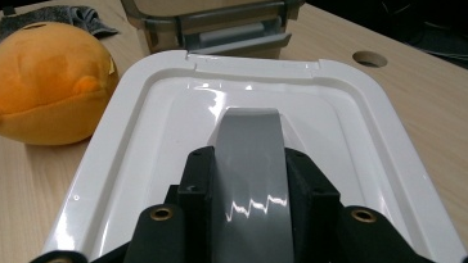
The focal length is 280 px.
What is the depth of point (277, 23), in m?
0.250
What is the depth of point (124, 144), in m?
0.147
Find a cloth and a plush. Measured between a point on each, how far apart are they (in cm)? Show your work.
Cloth: pixel (79, 16), depth: about 45.5 cm
Plush: pixel (46, 81), depth: about 24.2 cm
Gap across the image: about 17.8 cm
Depth gap = 45.5 - 24.2 = 21.3 cm
Distance = sqrt(gap across the image^2 + depth gap^2) = sqrt(17.8^2 + 21.3^2) = 27.8 cm
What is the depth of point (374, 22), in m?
1.611
